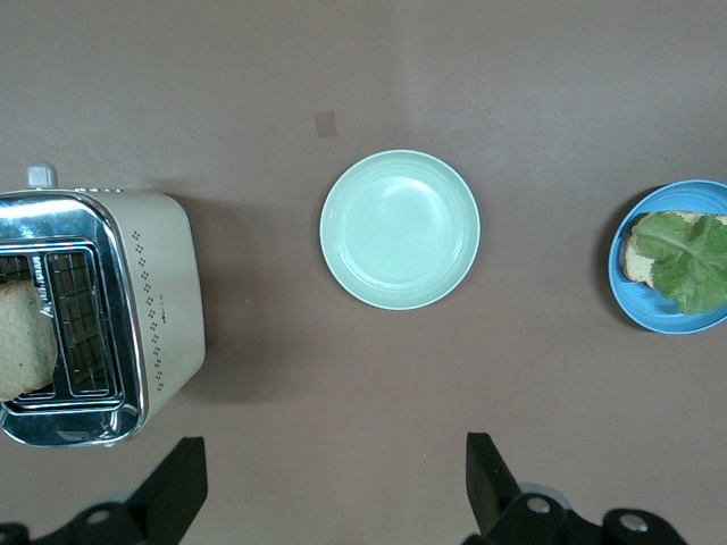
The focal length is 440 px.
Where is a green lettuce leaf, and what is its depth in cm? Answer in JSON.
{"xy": [687, 252], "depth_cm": 53.7}
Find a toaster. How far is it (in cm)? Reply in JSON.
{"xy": [107, 254], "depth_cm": 39.5}
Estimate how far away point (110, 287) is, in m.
0.402
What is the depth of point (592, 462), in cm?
63.4
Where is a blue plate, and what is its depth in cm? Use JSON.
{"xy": [652, 311], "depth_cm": 58.2}
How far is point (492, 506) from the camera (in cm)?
11.8
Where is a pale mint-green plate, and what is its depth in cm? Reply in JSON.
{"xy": [400, 218], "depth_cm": 56.2}
